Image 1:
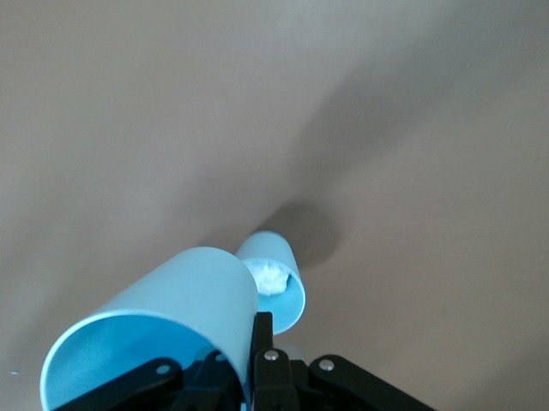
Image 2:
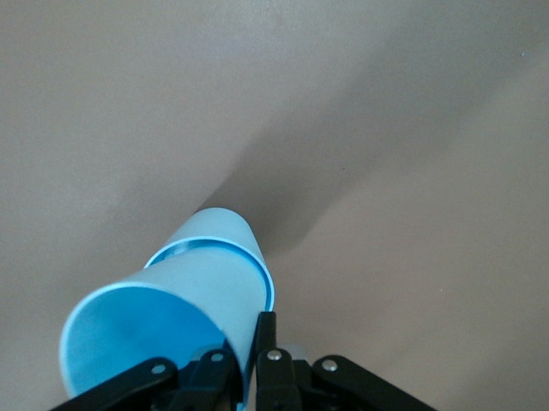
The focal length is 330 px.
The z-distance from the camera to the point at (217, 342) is 193 millimeters.
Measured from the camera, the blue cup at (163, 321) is 177 millimeters away.
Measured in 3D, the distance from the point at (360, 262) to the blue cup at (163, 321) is 165 millimeters.
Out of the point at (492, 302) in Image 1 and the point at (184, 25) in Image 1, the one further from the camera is the point at (492, 302) in Image 1.
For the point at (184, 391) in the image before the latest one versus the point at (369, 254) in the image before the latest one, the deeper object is the point at (369, 254) in the image before the latest one.
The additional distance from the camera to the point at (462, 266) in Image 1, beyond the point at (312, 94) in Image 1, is 48 millimeters.
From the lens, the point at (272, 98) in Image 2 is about 232 millimeters away.
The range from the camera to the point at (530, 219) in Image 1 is 329 millimeters.
